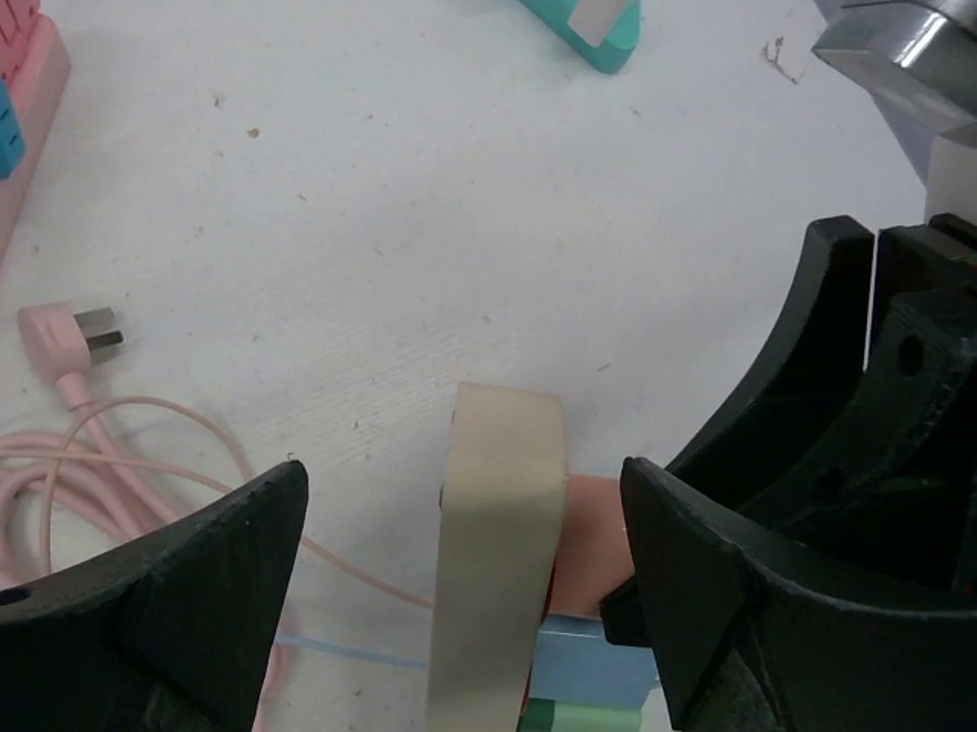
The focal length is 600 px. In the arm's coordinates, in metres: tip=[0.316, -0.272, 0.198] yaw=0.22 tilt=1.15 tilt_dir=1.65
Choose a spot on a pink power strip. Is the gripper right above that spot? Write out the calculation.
Pink power strip: pixel (35, 75)
Where the gripper would land: (465, 469)
Gap right in the image ~ -0.179 m
Gap up in the image ~ 0.202 m
Image right, in the arm's axes = (cos(yaw), sin(yaw)) = (cos(0.22), sin(0.22)) = (0.976, 0.218)
Image up, in the arm's axes = (-sin(yaw), cos(yaw)) = (-0.218, 0.976)
Move = gap right * image right + gap up * image up = -0.179 * (0.976, 0.218) + 0.202 * (-0.218, 0.976) = (-0.219, 0.158) m
New position = tip + move = (0.316, -0.272) + (-0.219, 0.158) = (0.097, -0.114) m
Distance to move = sqrt((-0.219)**2 + 0.158**2) = 0.270 m
Lined up (within 0.02 m)? 0.270 >= 0.02, so no
